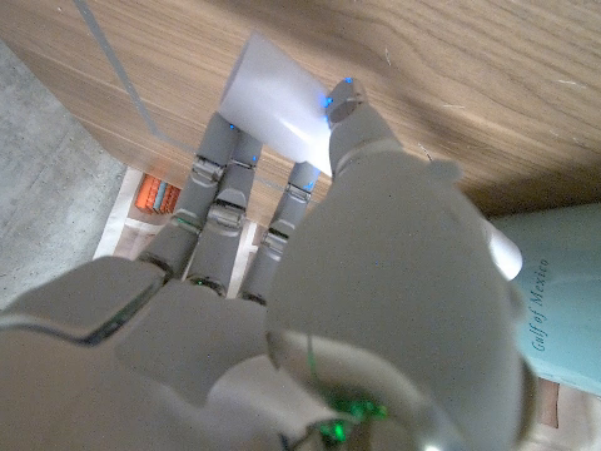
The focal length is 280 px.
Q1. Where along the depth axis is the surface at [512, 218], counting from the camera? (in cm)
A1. 27.3 cm

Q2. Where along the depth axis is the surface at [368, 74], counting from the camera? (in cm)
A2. 22.3 cm

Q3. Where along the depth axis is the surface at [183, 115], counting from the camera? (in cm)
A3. 37.4 cm

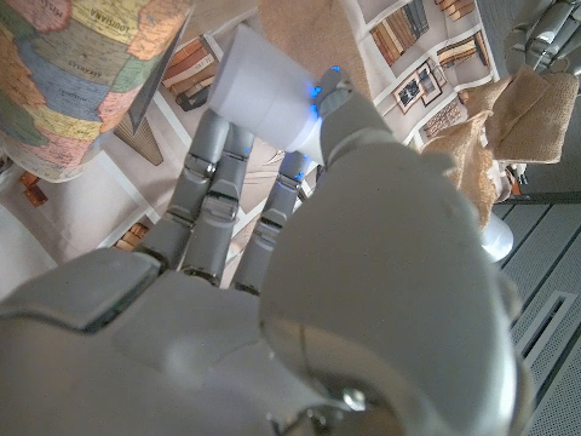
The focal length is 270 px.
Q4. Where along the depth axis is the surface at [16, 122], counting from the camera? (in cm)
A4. 25.7 cm

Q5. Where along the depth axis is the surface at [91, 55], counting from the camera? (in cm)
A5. 18.4 cm

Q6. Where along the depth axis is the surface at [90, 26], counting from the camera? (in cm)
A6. 16.5 cm

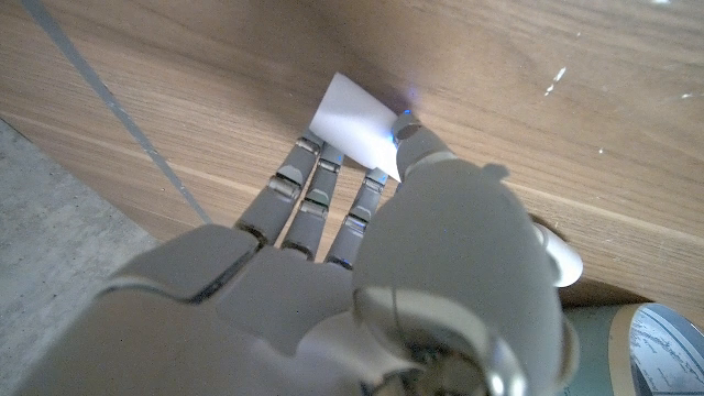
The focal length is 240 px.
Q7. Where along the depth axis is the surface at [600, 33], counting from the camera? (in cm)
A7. 10.0 cm

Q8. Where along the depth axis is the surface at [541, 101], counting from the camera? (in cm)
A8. 12.5 cm

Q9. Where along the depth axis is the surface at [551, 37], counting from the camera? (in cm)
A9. 10.5 cm

